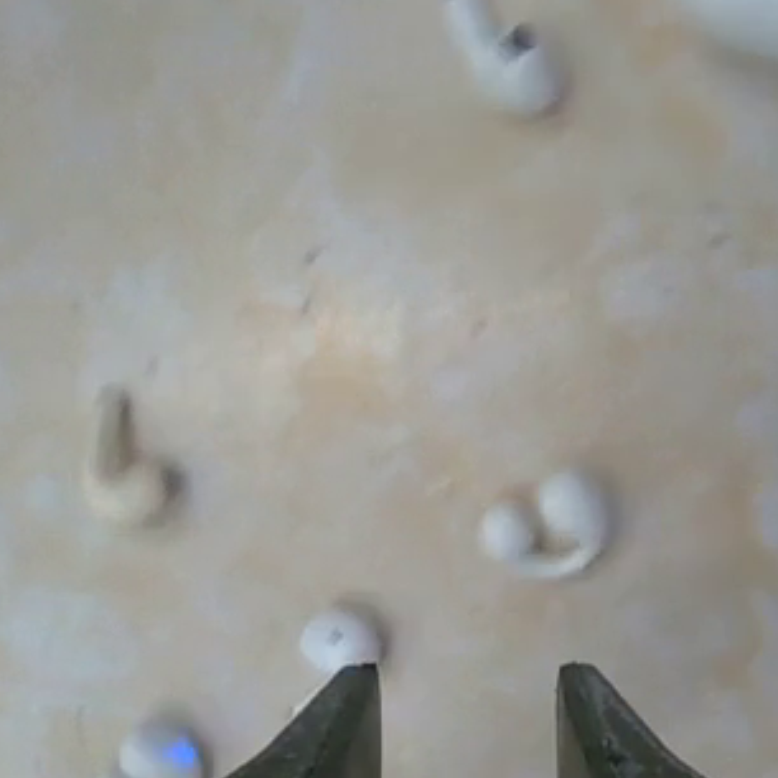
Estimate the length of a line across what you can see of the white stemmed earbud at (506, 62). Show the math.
Actual span ≈ 3.2 cm
Endpoints: (446, 2), (552, 108)
Span in the image = √((552 − 446)² + (108 − 2)²) = 150 px
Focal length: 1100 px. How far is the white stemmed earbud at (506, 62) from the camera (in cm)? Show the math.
Depth = focal length × actual span / span in the image = 1100 × 3.2 / 150 = 23.5 cm
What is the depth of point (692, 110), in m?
0.230
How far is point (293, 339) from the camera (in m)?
0.249
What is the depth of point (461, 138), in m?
0.237
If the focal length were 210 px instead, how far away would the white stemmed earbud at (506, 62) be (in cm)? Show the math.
Depth = focal length × actual span / span in the image = 210 × 3.2 / 150 = 4.5 cm
